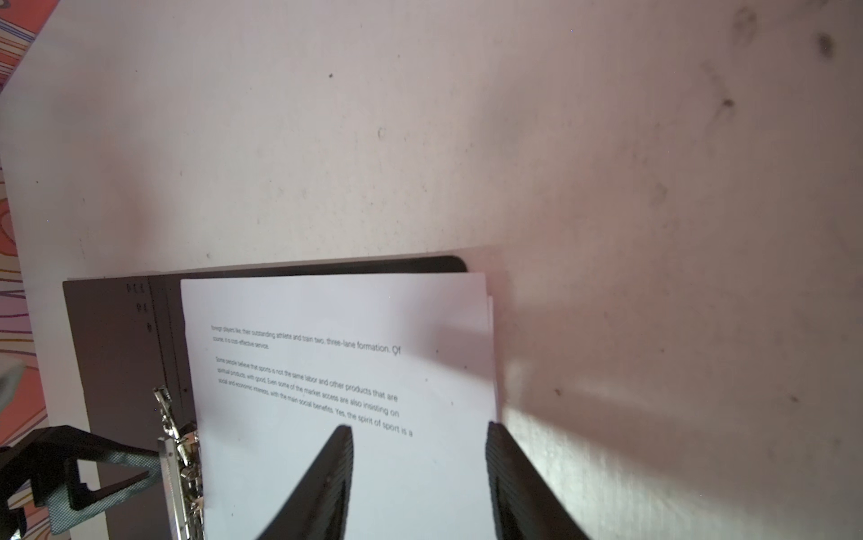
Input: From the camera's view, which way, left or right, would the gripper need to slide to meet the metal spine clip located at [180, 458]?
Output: left
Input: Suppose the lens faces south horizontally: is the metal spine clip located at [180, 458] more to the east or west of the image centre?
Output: east
